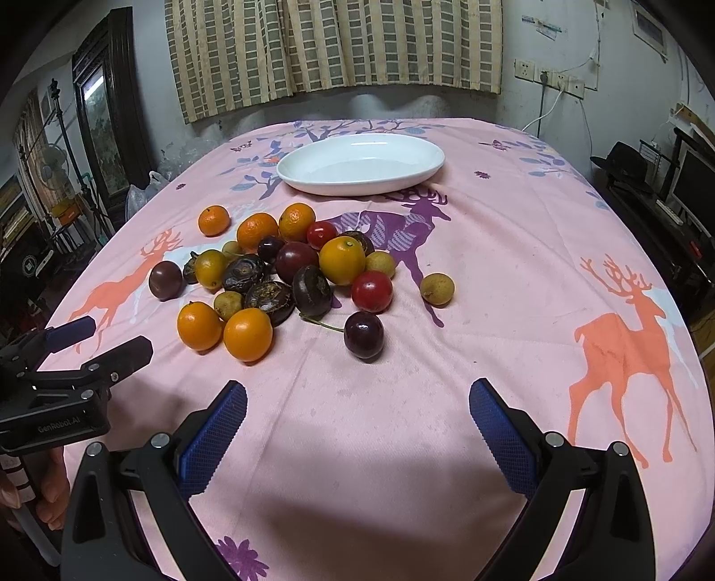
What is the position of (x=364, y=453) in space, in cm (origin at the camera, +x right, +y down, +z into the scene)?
(0.3, 8.5, 14.0)

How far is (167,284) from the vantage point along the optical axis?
9.20 inches

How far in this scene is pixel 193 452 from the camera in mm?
63

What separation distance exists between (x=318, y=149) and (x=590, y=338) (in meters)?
0.494

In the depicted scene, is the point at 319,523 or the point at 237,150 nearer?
the point at 319,523

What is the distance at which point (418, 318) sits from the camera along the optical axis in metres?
0.202

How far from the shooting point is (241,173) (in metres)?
0.455

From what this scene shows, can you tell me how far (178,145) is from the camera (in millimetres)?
1135

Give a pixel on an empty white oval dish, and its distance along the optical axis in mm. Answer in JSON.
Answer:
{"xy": [360, 163], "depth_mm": 418}

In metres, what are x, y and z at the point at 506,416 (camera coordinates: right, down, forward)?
(0.050, 0.038, 0.078)

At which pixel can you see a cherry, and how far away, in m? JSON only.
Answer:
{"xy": [363, 334], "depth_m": 0.173}

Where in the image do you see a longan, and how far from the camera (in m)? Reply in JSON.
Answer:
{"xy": [437, 288], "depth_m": 0.200}

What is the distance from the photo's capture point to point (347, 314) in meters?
0.213

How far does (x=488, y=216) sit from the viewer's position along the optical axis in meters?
0.263

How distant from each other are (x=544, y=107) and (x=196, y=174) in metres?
1.276

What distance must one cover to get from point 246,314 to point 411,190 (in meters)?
0.274

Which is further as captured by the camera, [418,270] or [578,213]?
[578,213]

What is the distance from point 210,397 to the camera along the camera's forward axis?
0.555 ft

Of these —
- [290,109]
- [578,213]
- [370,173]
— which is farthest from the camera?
[290,109]

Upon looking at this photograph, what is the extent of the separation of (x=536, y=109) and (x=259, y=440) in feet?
4.407
